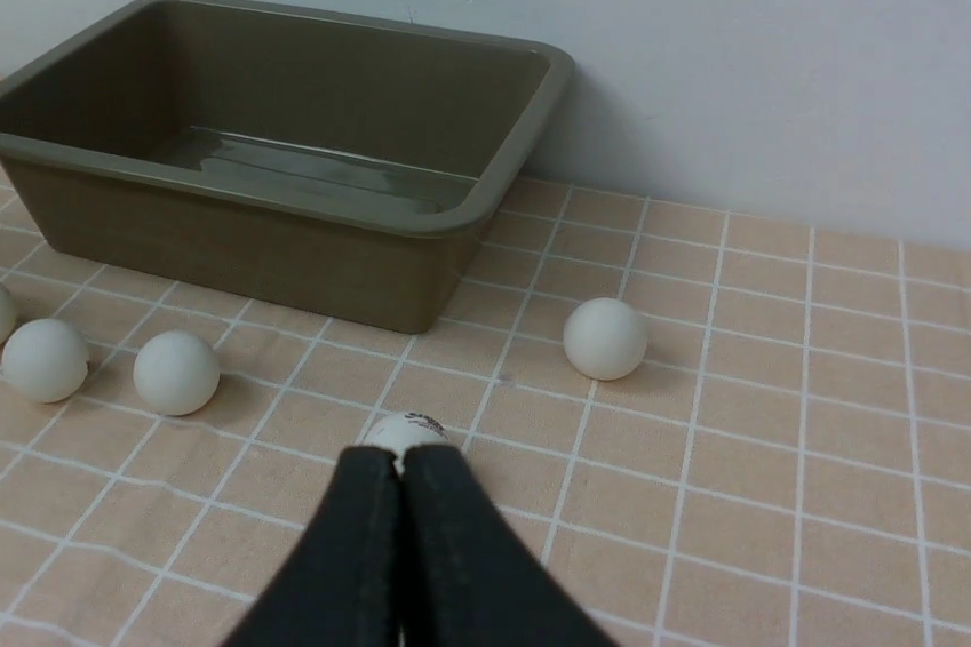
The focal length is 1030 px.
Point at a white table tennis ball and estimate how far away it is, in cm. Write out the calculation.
Position in the image: (605, 330)
Edge pixels: (563, 339), (647, 339)
Size in pixels = 647 - 563 = 84 px
Actual size: about 4.0 cm
Distance = focal length * actual size / size in pixels = 1030 * 4.0 / 84 = 49.0 cm
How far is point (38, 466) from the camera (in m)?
0.474
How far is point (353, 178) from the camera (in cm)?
68.9
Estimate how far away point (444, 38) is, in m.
0.645
